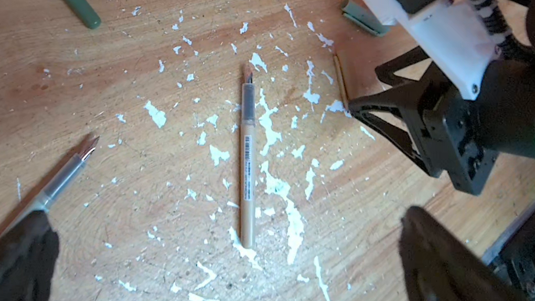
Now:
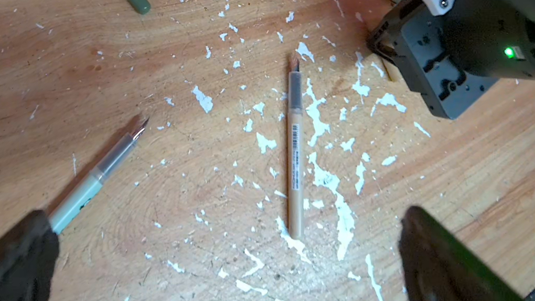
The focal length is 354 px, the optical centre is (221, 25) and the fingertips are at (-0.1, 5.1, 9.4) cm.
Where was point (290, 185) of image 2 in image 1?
[243, 195]
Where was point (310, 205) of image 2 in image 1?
[261, 213]
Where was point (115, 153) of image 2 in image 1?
[63, 175]
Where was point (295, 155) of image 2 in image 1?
[247, 166]
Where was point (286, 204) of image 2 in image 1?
[239, 214]
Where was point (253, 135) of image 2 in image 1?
[206, 147]
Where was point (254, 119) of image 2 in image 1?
[208, 132]
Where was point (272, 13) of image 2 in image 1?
[226, 24]
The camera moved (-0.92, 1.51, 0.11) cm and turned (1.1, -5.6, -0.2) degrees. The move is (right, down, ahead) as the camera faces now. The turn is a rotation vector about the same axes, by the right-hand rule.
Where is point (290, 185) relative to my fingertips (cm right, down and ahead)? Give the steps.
Match in image 1: (243, 195)
Lens distortion: small
With the camera's turn undone = (243, 195) rotated by (-1.1, 5.6, 0.2) degrees = (278, 206)
Disparity in y = 206 − 185 = 21 px
Pixels from centre = 206 − 25 = 181 px
Depth = (focal length × move down − pixels from centre × move ahead) ÷ disparity = (354 × 1.51 − 181 × 0.11) ÷ 21 = (534.54 − 19.91) ÷ 21 = 514.63 ÷ 21 = 24.5 cm
Right of the camera ≈ 4.8 cm
Down from the camera ≈ 10.3 cm
From the fingertips = (right, down, depth) − fingertips = (4.8, 10.3, 24.5) − (-0.1, 5.1, 9.4) = (4.9, 5.2, 15.1) cm
Between the fingers? no
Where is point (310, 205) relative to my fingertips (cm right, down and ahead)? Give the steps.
Match in image 1: (261, 213)
Lens distortion: small
With the camera's turn undone = (261, 213) rotated by (-1.1, 5.6, 0.2) degrees = (296, 225)
Disparity in y = 225 − 205 = 20 px
Pixels from centre = 225 − 25 = 200 px
Depth = (focal length × move down − pixels from centre × move ahead) ÷ disparity = (354 × 1.51 − 200 × 0.11) ÷ 20 = (534.54 − 22) ÷ 20 = 512.54 ÷ 20 = 25.6 cm
Right of the camera ≈ 6.4 cm
Down from the camera ≈ 12.2 cm
From the fingertips = (right, down, depth) − fingertips = (6.4, 12.2, 25.6) − (-0.1, 5.1, 9.4) = (6.5, 7.1, 16.2) cm
Between the fingers? no
